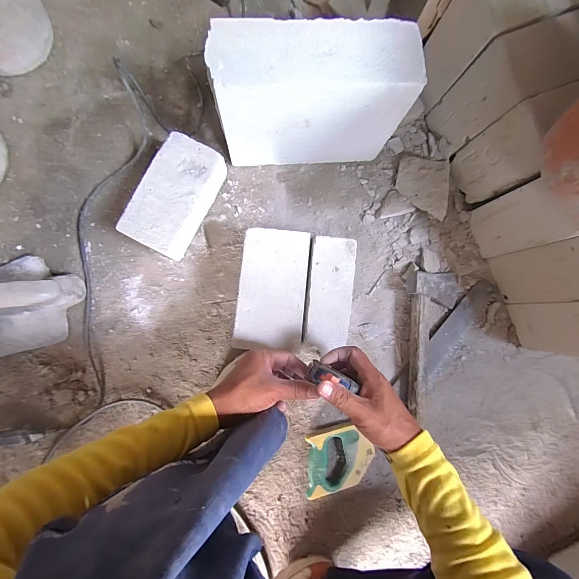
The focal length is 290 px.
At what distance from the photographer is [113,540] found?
0.486 ft

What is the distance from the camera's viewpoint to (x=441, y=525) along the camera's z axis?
0.307m

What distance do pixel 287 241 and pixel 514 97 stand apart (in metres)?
0.397

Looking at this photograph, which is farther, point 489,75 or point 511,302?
point 511,302

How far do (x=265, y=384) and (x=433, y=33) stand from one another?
0.657 metres

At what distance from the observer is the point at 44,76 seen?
55.9 centimetres

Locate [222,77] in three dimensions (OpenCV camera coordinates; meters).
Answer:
(-0.088, -0.276, 0.386)

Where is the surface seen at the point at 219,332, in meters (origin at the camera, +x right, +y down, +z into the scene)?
(-0.135, 0.082, 0.561)

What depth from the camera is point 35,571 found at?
0.133 meters

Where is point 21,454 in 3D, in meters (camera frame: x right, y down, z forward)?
(-0.482, 0.296, 0.521)

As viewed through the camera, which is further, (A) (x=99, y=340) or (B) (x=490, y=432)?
(B) (x=490, y=432)

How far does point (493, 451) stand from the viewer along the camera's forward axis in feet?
1.956

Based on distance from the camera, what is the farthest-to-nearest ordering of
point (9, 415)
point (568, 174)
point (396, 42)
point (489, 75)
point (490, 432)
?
point (490, 432), point (9, 415), point (489, 75), point (396, 42), point (568, 174)

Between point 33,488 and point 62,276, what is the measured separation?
0.373m

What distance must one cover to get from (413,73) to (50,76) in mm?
651

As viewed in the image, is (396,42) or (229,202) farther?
(229,202)

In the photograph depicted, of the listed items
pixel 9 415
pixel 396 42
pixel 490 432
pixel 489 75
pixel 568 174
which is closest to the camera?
pixel 568 174

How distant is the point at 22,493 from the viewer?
0.240 metres

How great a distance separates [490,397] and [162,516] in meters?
0.652

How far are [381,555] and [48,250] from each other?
85.3cm

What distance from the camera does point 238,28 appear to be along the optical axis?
39.6cm

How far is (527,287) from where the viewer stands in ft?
1.773

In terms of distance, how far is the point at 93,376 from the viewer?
53.3 centimetres
